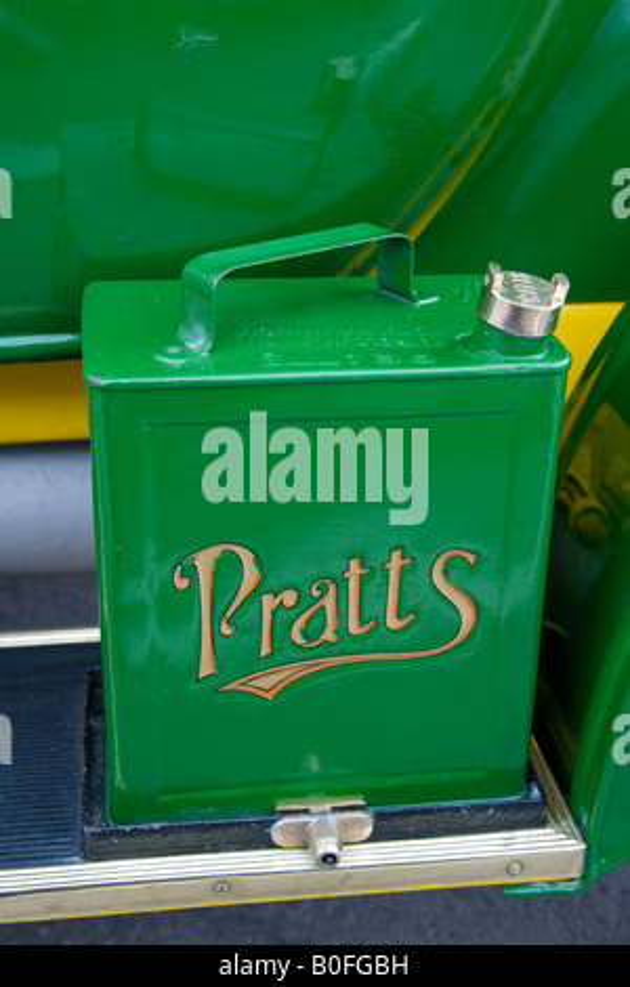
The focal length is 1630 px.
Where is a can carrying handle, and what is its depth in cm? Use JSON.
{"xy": [286, 250], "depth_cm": 89.6}
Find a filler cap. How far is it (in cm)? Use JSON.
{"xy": [521, 303], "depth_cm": 85.9}
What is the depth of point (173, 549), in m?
0.89
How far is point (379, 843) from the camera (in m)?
0.97
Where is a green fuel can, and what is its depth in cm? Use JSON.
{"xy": [322, 528], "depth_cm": 89.2}
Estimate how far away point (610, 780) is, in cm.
96.0
